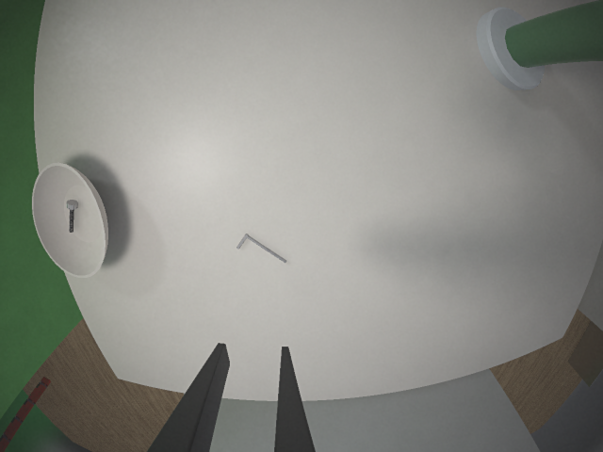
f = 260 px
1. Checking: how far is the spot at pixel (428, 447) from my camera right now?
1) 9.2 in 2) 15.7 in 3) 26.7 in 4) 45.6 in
2)
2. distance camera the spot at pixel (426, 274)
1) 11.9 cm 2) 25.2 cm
2)
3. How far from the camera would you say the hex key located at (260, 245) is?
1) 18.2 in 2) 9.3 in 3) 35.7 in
2)
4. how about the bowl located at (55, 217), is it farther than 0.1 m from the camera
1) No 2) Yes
2)
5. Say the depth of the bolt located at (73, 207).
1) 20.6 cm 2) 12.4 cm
1)
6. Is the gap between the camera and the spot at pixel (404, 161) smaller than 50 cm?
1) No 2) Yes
2)
